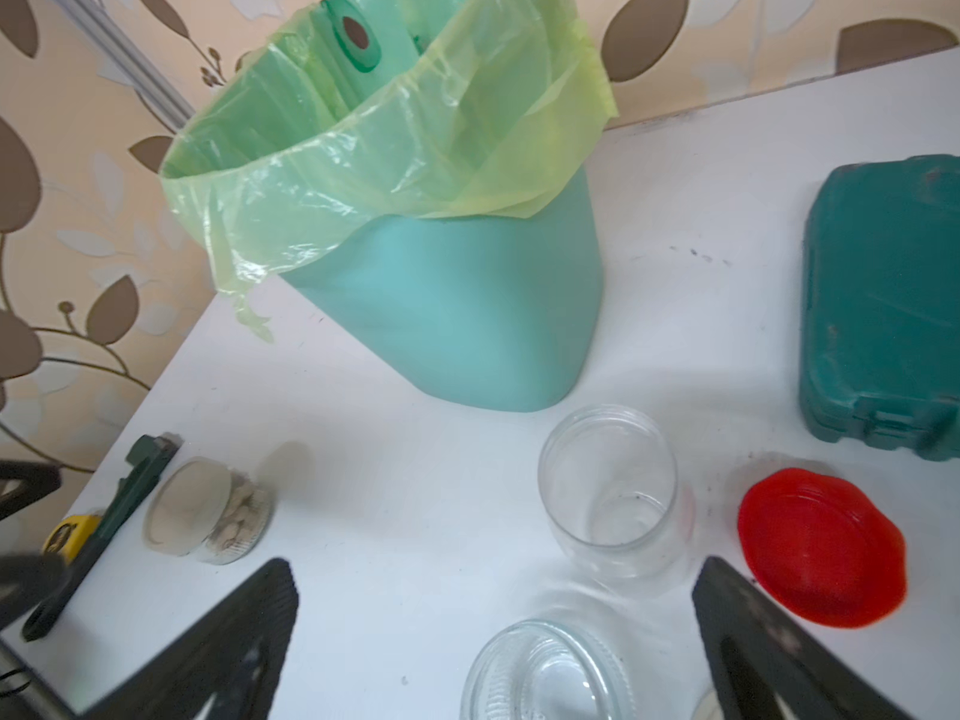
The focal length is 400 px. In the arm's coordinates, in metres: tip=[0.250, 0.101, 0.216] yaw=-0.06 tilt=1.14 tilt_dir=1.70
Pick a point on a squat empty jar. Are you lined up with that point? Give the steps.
Squat empty jar: at (545, 673)
Where the gripper would land if it went straight down: (621, 641)
Offset right in the image ≈ -0.050 m
Offset up in the image ≈ -0.015 m
Image right, in the arm's axes = (cos(yaw), sin(yaw)) = (cos(-0.06), sin(-0.06)) = (0.998, -0.060)
Image up, in the arm's axes = (-sin(yaw), cos(yaw)) = (0.060, 0.998)
Move = offset right · image right + offset up · image up = -0.050 · (0.998, -0.060) + (-0.015) · (0.060, 0.998) = (-0.051, -0.012) m
New position = tip + move = (0.250, 0.101) + (-0.051, -0.012) = (0.199, 0.089) m
Distance to move = √((-0.051)² + (-0.012)²) = 0.052 m
Lined up (within 0.02 m)? 0.052 ≥ 0.02, so no
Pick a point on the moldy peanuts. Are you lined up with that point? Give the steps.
Moldy peanuts: at (240, 517)
Where the gripper would land if it went straight down: (621, 641)
Offset right in the image ≈ -0.336 m
Offset up in the image ≈ 0.095 m
Image right, in the arm's axes = (cos(yaw), sin(yaw)) = (cos(-0.06), sin(-0.06)) = (0.998, -0.060)
Image up, in the arm's axes = (-sin(yaw), cos(yaw)) = (0.060, 0.998)
Move = offset right · image right + offset up · image up = -0.336 · (0.998, -0.060) + 0.095 · (0.060, 0.998) = (-0.330, 0.115) m
New position = tip + move = (0.250, 0.101) + (-0.330, 0.115) = (-0.080, 0.216) m
Distance to move = √((-0.330)² + 0.115²) = 0.349 m
Lined up (within 0.02 m)? 0.349 ≥ 0.02, so no
